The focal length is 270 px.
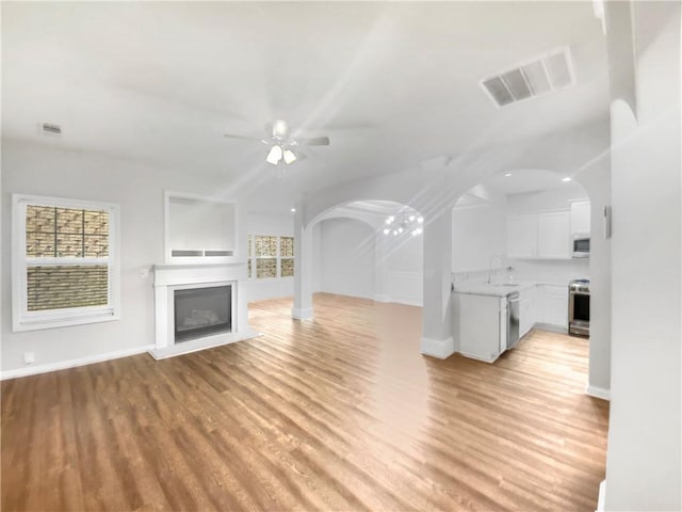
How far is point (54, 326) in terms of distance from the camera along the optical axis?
11.4 ft

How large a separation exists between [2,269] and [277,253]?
6.30m

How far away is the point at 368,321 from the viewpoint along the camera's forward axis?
5.96 metres

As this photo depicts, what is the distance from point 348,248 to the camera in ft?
31.0

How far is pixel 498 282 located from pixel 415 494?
5008mm

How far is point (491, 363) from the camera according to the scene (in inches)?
142

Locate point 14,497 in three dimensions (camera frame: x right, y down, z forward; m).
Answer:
(-1.95, 1.44, 1.64)

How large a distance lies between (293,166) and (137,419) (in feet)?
11.4

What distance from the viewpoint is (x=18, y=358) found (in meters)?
3.28

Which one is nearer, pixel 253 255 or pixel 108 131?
pixel 108 131

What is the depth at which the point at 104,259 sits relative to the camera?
383 cm

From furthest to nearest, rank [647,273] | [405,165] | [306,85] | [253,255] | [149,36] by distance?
1. [253,255]
2. [405,165]
3. [306,85]
4. [149,36]
5. [647,273]

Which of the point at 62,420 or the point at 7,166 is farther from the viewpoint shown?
the point at 7,166

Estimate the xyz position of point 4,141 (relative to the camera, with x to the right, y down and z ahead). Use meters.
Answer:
(-3.89, -1.32, 3.17)

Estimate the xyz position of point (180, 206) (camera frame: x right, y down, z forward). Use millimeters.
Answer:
(-2658, -821, 4551)

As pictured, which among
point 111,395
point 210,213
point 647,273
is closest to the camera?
point 647,273

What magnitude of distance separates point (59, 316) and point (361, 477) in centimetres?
417

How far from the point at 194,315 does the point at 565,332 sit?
21.3 ft

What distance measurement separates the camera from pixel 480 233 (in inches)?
243

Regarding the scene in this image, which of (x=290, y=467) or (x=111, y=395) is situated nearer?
(x=290, y=467)

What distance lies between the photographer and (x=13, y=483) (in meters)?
1.74

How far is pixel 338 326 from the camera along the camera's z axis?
549 centimetres

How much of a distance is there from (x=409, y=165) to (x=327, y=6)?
2808 millimetres
